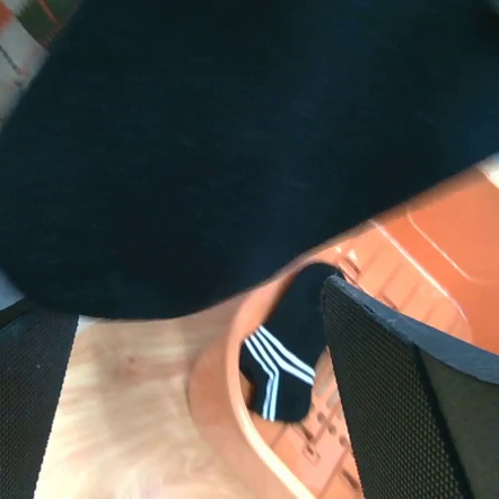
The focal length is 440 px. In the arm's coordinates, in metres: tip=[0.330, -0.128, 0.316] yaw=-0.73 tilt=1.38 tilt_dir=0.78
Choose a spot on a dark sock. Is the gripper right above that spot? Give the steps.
Dark sock: pixel (280, 355)
Going straight down, the gripper lands at: (103, 406)
Error right in the picture ≈ 0.169 m
Error up in the picture ≈ 0.053 m
Picture right, in the arm's axes = (cos(yaw), sin(yaw)) = (cos(-0.73), sin(-0.73)) = (0.745, -0.667)
Picture up, in the arm's axes = (-sin(yaw), cos(yaw)) = (0.667, 0.745)
Move = error right × picture right + error up × picture up = 0.169 × (0.745, -0.667) + 0.053 × (0.667, 0.745) = (0.161, -0.073) m
Target = tip + move = (0.330, -0.128) + (0.161, -0.073) = (0.491, -0.201) m
Length of the move = √(0.161² + (-0.073)²) = 0.177 m
Lined up (within 0.02 m)? 0.177 ≥ 0.02, so no
